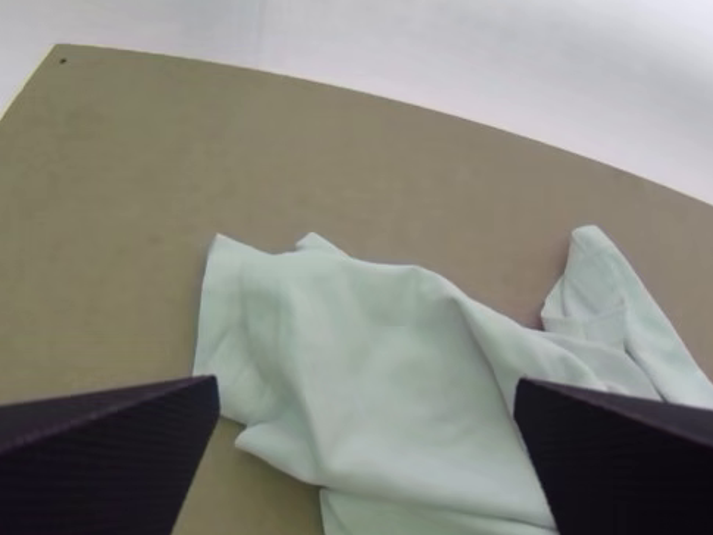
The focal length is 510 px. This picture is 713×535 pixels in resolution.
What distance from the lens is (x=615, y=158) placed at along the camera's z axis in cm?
53.2

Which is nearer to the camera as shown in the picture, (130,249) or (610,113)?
(130,249)

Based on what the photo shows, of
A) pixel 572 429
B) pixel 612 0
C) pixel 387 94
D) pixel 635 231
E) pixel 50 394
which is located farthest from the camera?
pixel 387 94

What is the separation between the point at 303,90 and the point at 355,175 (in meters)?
0.10

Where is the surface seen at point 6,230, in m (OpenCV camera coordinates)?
(-0.256, -0.027, 0.306)

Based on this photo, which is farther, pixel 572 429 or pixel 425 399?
pixel 425 399

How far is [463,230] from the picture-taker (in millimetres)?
389

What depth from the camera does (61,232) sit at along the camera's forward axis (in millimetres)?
316

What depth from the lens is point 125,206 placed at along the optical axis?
1.104 feet

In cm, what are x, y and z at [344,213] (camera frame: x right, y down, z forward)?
(-0.9, -4.0, 37.3)

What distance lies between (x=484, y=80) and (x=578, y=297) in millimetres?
241

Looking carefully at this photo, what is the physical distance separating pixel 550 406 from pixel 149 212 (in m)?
0.32

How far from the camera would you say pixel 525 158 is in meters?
0.45

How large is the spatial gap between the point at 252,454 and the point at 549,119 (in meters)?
0.44

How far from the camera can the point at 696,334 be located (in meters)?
0.39

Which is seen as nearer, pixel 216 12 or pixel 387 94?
pixel 216 12

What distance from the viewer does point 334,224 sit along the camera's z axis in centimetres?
36.7

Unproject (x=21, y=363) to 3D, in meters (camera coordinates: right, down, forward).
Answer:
(-0.212, 0.061, 0.267)

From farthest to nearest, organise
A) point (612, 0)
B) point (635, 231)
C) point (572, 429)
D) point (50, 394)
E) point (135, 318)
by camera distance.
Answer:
point (635, 231) → point (612, 0) → point (135, 318) → point (50, 394) → point (572, 429)

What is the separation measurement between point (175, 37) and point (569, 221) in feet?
1.36

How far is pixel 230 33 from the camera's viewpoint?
1.445 feet

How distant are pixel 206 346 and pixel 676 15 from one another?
49.7 cm

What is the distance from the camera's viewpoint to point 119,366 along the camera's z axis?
0.929ft
